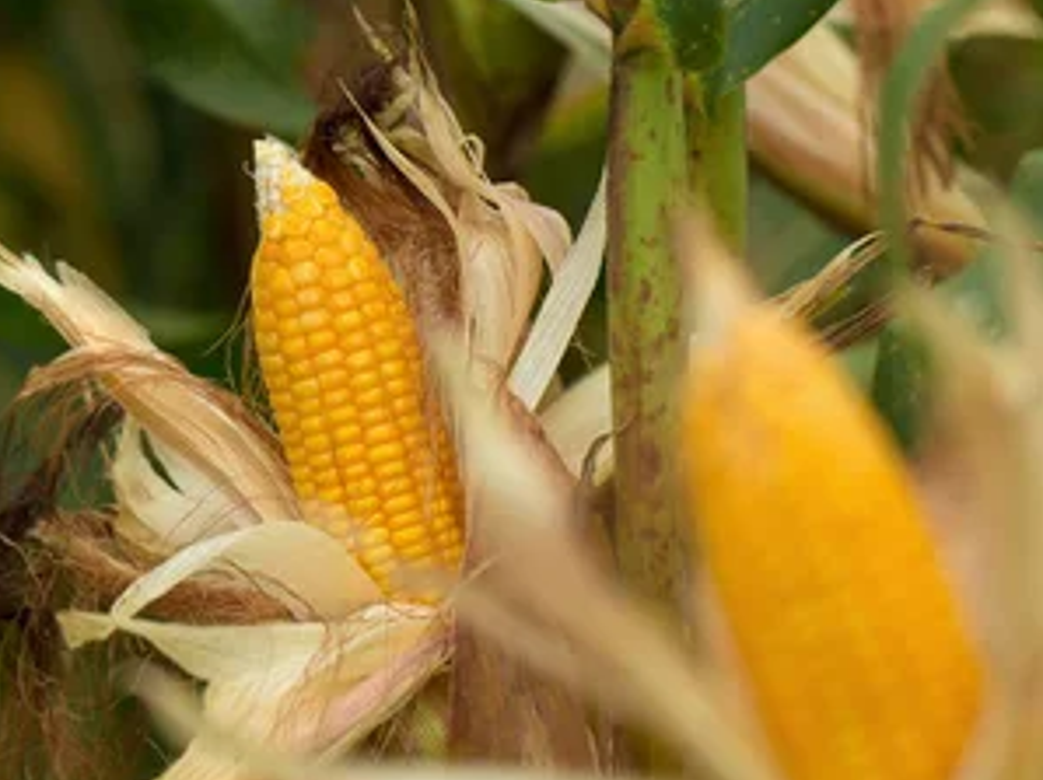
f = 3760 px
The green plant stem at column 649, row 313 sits 1.090 m from the camera.
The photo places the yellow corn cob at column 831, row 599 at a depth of 0.824 m.
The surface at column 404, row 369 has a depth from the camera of 1.146 m.
